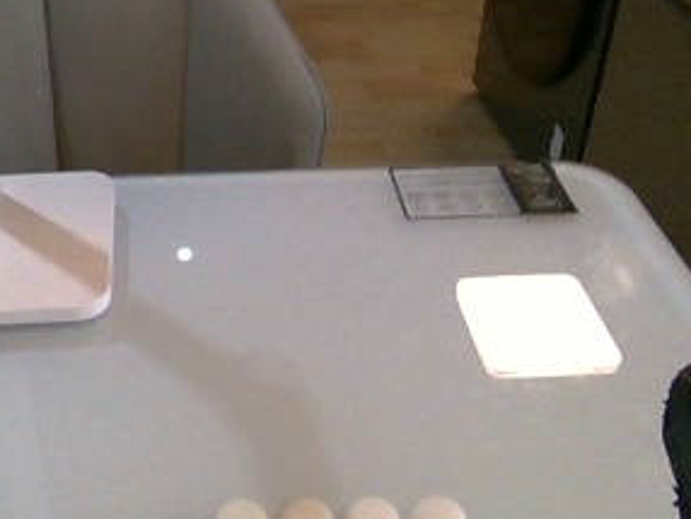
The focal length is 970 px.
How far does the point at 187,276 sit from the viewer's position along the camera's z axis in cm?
69.5

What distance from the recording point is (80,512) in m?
0.53

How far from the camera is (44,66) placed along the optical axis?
3.096 feet

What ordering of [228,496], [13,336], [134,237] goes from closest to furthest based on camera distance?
[228,496], [13,336], [134,237]

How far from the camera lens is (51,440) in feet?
1.85

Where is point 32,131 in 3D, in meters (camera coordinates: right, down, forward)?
(-0.324, -0.132, 0.959)

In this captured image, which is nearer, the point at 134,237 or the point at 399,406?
the point at 399,406

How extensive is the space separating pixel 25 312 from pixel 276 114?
35.9 cm

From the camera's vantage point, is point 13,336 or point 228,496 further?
point 13,336

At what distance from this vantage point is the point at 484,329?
68.0 cm

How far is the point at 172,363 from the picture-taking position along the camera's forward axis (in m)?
0.63

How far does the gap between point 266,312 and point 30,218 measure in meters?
0.19

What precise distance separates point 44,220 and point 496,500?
0.37 m

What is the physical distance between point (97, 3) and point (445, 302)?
0.48 meters

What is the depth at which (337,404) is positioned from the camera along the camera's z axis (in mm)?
612

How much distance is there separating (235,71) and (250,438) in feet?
1.45

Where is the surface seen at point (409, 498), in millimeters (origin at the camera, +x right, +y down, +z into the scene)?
(33, 132, 560)

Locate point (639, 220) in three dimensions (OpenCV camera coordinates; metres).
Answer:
(0.227, -0.032, 0.801)

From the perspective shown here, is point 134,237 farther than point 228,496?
Yes

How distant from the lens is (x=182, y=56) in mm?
940

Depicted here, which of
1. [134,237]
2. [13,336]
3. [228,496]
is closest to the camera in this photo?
[228,496]

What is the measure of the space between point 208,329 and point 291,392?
0.08 metres

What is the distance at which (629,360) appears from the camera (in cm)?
66.9
